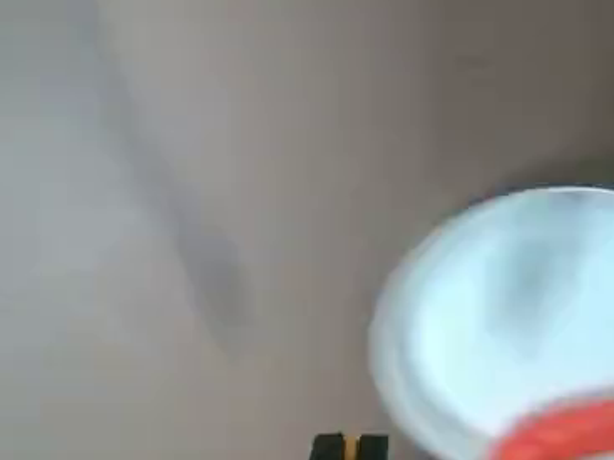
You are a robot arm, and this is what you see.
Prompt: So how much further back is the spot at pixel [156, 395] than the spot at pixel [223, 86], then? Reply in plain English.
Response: Subtracting the depth of the spot at pixel [223, 86] from that of the spot at pixel [156, 395] gives 8.4 cm.

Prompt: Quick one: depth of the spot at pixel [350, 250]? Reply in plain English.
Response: From the viewpoint of this photo, the spot at pixel [350, 250] is 33.5 cm away.

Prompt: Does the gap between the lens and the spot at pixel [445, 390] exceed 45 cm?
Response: No

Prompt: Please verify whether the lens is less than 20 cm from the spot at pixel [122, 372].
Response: No

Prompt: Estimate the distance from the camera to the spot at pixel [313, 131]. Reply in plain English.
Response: Judging by eye, the spot at pixel [313, 131] is 31.2 cm from the camera.

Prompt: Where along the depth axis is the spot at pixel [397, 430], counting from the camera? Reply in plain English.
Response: The distance between the lens and the spot at pixel [397, 430] is 37.9 cm.

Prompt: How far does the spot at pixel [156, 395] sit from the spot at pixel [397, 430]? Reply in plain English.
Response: The 3D distance between the spot at pixel [397, 430] and the spot at pixel [156, 395] comes to 14.4 cm.

